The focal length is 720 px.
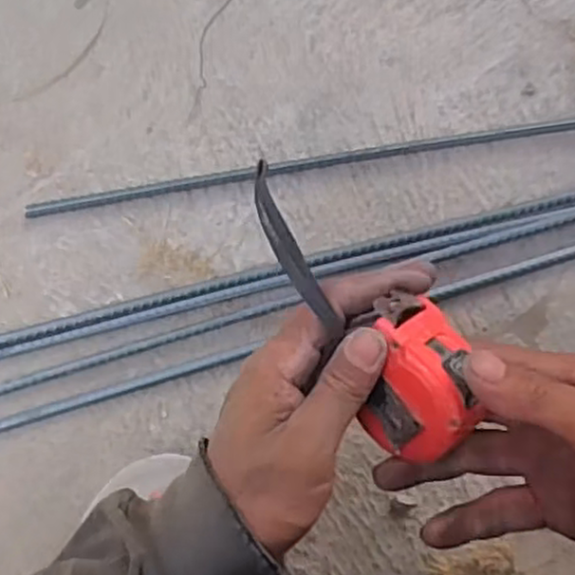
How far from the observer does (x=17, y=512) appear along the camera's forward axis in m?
0.499

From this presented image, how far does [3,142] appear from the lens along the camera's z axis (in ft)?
1.693

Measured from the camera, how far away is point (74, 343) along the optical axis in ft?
1.671

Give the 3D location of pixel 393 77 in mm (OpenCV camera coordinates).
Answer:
(79, -158, 548)

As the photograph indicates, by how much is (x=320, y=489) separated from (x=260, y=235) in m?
0.255

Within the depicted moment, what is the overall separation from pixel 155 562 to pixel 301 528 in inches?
2.51

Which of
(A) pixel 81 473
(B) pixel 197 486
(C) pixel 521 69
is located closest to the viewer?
(B) pixel 197 486

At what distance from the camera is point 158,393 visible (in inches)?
20.31

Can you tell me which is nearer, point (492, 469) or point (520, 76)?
point (492, 469)

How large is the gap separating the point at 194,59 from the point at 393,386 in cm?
32.2

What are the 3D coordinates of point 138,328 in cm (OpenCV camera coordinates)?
(-10.8, 3.0, 51.3)

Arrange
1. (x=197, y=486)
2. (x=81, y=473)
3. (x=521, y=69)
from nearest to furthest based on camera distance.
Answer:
(x=197, y=486)
(x=81, y=473)
(x=521, y=69)

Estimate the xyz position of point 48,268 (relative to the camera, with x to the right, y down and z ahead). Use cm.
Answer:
(-17.4, -1.4, 51.2)

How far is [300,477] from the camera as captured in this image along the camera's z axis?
305 mm

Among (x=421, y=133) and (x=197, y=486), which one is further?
(x=421, y=133)

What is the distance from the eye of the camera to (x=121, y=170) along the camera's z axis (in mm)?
529

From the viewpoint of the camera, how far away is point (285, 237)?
1.096 feet

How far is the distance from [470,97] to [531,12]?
8.2 cm

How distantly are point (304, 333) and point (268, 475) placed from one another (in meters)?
0.066

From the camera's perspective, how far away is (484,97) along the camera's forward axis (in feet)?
1.818

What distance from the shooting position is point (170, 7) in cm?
53.7

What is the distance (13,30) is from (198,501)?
15.41 inches
